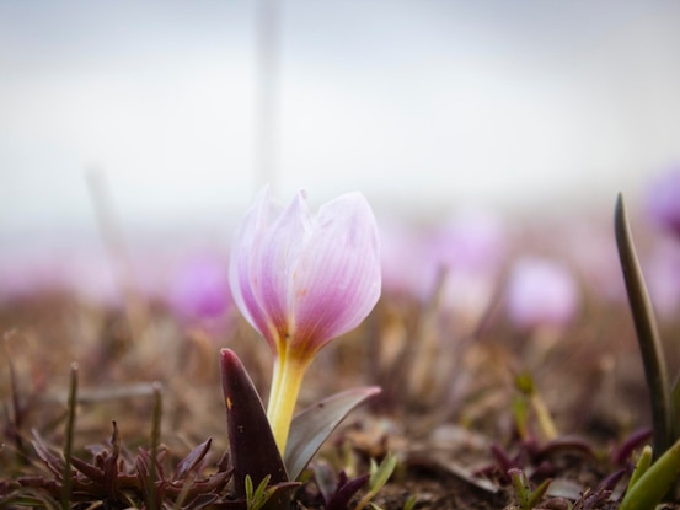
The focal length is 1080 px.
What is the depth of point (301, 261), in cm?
23.2
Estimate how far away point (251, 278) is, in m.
0.236
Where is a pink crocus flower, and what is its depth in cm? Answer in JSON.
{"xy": [303, 284], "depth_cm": 23.3}
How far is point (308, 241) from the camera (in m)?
0.232
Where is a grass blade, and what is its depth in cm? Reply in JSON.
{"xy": [644, 332], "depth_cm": 24.9}
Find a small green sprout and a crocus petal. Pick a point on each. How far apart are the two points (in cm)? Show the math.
Small green sprout: pixel (531, 403), depth ≈ 28.8 cm
Crocus petal: pixel (336, 274), depth ≈ 23.2 cm
Offset in the image plane ≈ 6.4 cm
Depth offset = 28.8 − 23.2 = 5.6 cm
Total distance = √(offset in the image plane² + depth offset²) = √(6.4² + 5.6²) = 8.5 cm
